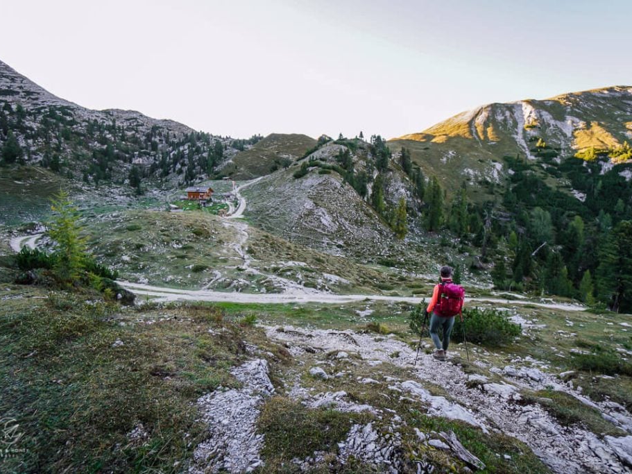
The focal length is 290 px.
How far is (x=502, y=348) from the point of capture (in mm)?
15721

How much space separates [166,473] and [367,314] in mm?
21802

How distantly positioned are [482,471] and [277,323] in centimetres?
1623

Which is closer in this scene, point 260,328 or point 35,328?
point 35,328

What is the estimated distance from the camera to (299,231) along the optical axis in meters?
69.3

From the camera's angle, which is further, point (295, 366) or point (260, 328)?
point (260, 328)

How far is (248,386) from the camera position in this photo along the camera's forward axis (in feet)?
25.4

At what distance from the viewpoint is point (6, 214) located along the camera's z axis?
73154mm

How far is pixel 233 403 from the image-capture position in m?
6.87

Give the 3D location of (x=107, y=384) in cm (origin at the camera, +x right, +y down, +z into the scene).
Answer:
(-455, 325, 662)

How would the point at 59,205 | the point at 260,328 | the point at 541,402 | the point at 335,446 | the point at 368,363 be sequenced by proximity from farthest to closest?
the point at 59,205
the point at 260,328
the point at 368,363
the point at 541,402
the point at 335,446

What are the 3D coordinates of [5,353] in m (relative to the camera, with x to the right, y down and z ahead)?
(-7.54, 2.86, 7.45)

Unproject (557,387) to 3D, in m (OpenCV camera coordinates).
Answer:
(8.68, 5.42, 10.17)

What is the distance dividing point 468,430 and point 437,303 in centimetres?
488

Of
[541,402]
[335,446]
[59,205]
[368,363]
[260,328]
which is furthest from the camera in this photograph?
[59,205]

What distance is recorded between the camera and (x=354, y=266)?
177 feet

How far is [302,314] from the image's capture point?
24.0 meters

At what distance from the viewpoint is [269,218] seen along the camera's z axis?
74.4 metres

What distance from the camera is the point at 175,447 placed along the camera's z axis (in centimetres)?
537

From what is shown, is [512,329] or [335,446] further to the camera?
[512,329]

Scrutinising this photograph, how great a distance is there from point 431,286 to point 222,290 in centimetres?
3166

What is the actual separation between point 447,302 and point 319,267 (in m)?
35.0

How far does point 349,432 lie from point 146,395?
442cm
